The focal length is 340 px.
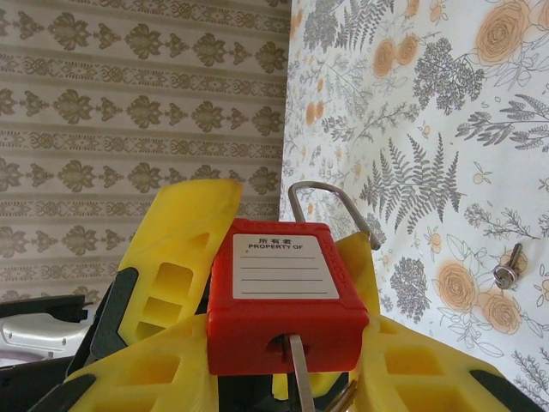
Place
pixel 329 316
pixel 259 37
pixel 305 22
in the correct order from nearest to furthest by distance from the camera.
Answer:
1. pixel 329 316
2. pixel 305 22
3. pixel 259 37

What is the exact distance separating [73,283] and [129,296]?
77.6cm

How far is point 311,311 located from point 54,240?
802 mm

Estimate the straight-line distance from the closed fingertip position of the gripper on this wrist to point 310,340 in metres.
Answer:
0.015

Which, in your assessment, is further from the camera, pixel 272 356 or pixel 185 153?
pixel 185 153

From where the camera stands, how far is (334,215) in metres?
0.493

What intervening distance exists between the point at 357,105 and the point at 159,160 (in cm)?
48.1

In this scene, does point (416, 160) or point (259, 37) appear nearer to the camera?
point (416, 160)

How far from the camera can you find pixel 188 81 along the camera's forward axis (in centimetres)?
72.4

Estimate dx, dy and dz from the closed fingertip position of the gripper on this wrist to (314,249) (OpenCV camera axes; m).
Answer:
(0.010, -0.023, 0.004)

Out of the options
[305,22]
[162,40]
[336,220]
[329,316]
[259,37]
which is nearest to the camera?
[329,316]

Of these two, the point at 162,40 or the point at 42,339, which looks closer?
the point at 42,339

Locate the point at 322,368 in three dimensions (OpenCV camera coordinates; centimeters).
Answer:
(1.2, 4.1, 8.5)

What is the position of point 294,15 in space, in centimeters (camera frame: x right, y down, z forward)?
(3.5, -37.5, 65.7)

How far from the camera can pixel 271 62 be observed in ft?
2.507

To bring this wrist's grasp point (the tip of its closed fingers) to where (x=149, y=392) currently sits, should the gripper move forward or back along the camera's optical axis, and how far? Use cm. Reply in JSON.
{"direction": "back", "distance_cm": 3.5}

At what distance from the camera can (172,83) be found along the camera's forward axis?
2.351ft

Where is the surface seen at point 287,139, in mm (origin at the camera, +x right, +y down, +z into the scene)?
(22, -138, 699)

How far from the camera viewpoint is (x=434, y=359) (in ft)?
0.217

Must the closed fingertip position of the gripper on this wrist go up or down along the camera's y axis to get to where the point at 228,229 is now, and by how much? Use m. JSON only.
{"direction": "up", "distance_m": 0.029}

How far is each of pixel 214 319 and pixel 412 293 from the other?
0.298 meters

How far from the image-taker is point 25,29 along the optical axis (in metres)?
0.626

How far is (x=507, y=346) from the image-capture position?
0.758 ft

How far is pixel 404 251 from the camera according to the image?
1.113 ft

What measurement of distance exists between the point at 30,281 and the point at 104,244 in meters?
0.170

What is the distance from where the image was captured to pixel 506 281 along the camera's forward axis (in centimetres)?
22.7

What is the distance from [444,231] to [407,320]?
0.347 feet
